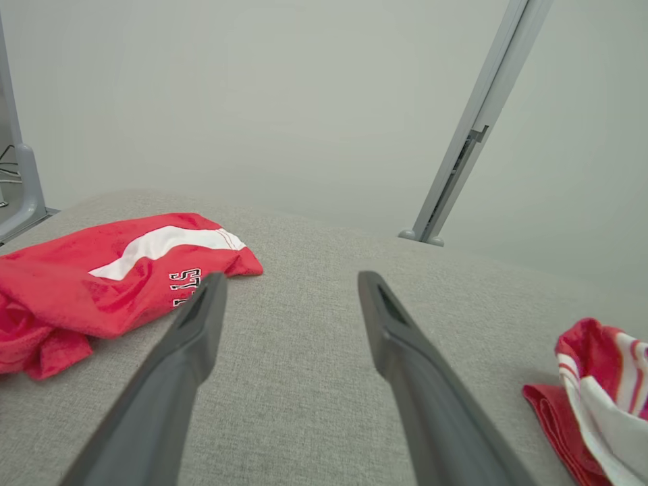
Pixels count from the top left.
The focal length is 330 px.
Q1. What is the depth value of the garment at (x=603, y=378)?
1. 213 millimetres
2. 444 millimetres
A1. 1.

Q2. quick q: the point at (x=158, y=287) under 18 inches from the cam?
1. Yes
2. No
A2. 1.

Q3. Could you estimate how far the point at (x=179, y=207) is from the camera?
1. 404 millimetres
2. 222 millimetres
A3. 1.

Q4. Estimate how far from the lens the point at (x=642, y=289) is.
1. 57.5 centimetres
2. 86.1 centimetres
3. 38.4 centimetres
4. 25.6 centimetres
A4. 2.

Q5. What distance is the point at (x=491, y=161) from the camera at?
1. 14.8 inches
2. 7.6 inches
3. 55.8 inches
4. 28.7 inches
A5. 4.

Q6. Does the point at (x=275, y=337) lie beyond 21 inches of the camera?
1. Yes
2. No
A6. 2.

